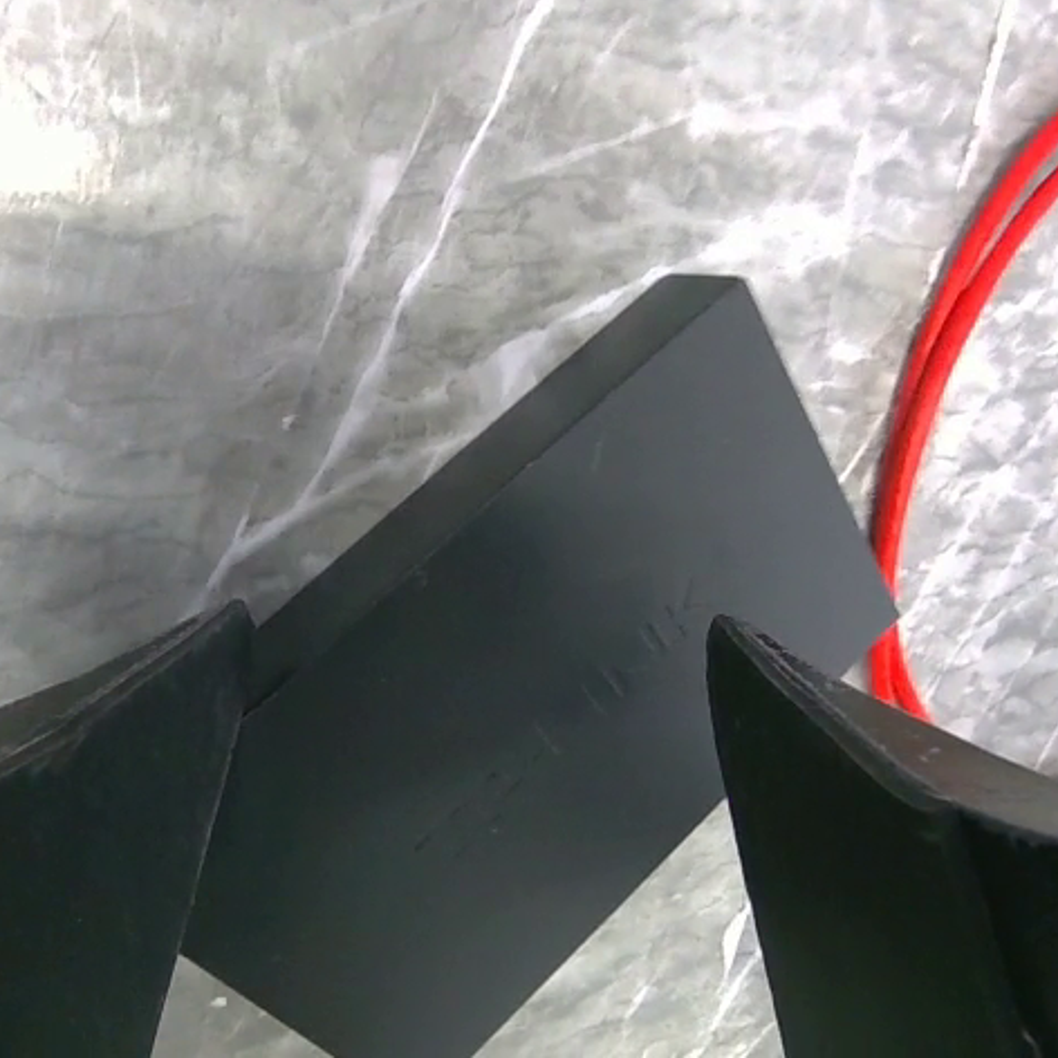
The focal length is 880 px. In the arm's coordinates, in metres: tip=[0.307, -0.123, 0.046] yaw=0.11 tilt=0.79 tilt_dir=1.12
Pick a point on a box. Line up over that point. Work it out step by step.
Box: pixel (536, 722)
Where the gripper would land: (450, 611)
Gap right in the image ≈ 0.018 m
Gap up in the image ≈ -0.026 m
Image right, in the arm's axes = (cos(yaw), sin(yaw)) = (cos(0.11), sin(0.11)) = (0.994, 0.110)
Image up, in the arm's axes = (-sin(yaw), cos(yaw)) = (-0.110, 0.994)
Move = gap right * image right + gap up * image up = 0.018 * (0.994, 0.110) + (-0.026) * (-0.110, 0.994) = (0.021, -0.024) m
Target = tip + move = (0.307, -0.123) + (0.021, -0.024) = (0.328, -0.147) m
Length of the move = sqrt(0.021^2 + (-0.024)^2) = 0.032 m
Lined up already (within 0.02 m)? 0.032 >= 0.02, so no
